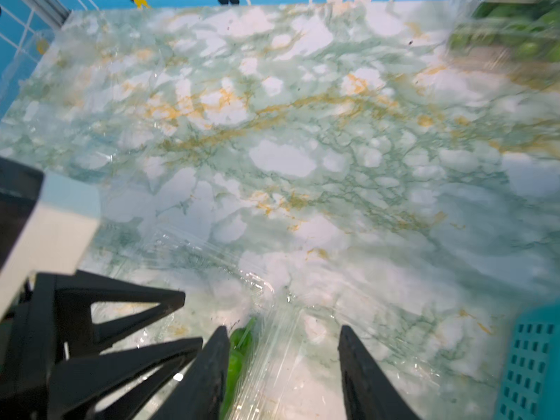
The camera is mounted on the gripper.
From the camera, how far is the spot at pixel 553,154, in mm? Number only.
228

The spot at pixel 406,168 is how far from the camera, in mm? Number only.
251

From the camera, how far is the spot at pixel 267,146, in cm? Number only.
29.3

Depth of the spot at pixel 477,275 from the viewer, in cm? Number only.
21.0

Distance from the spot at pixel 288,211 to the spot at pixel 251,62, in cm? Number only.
22.7

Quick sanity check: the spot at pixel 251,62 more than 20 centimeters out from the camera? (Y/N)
Y

